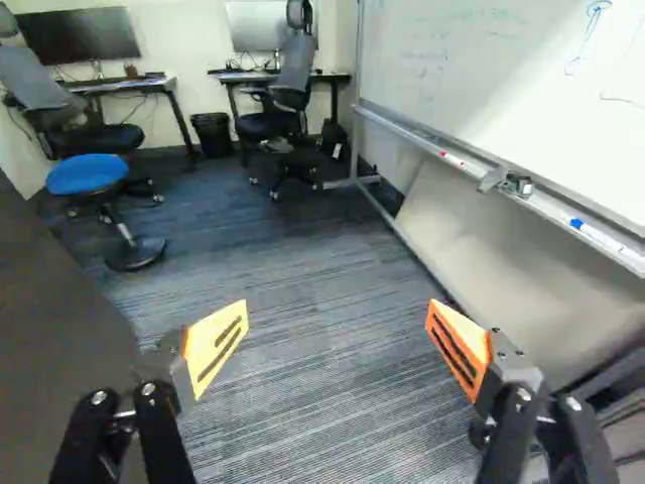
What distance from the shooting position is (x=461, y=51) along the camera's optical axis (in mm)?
849

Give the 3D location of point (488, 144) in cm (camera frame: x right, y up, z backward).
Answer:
(54.9, 37.3, -83.4)

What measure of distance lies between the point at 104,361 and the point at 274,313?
24.66 inches

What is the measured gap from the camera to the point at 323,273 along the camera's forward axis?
4.577ft

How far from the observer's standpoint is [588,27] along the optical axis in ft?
1.687

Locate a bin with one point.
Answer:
(211,134)

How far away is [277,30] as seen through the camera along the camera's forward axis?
2.272 metres

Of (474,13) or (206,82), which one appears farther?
(206,82)

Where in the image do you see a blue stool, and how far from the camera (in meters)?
(88, 174), 1.073 meters

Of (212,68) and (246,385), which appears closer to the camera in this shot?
(246,385)

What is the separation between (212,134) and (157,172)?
685 millimetres

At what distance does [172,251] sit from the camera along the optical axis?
1.511m

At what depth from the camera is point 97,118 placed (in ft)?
5.791

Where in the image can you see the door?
(51, 332)

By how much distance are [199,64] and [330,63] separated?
1376 millimetres

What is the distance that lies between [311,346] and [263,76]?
2.374 metres

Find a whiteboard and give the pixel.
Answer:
(495, 81)

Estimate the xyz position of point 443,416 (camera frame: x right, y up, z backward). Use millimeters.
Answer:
(417, -615, -881)

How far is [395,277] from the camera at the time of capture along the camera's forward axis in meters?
1.381

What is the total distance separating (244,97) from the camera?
263.7 cm

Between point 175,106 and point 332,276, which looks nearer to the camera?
point 332,276
